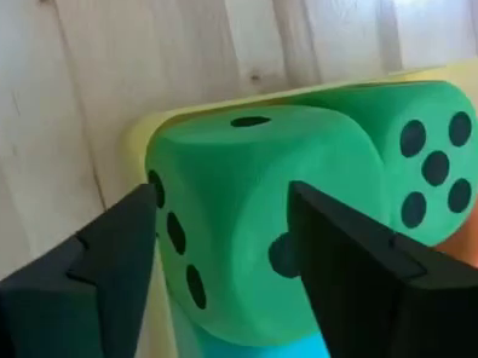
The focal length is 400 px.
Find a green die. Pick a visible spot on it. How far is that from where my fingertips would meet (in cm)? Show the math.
Where the fingertips would meet: at (231, 205), depth ≈ 10.9 cm
Green die: at (416, 116), depth ≈ 17.3 cm
Forward = object depth - fingertip depth = 17.3 - 10.9 = 6.4 cm
Right of the fingertips ≈ 8.8 cm
Down from the fingertips ≈ -2.8 cm
Total distance = √(forward² + right² + down²) = √(6.4² + 8.8² + (-2.8)²) = 11.2 cm
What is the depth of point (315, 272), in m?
0.093
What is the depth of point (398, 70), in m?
0.280
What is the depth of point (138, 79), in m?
0.205
